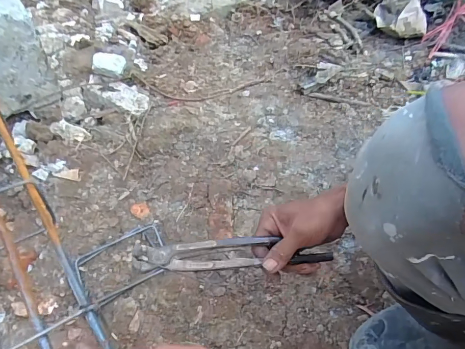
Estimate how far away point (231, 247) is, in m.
0.437
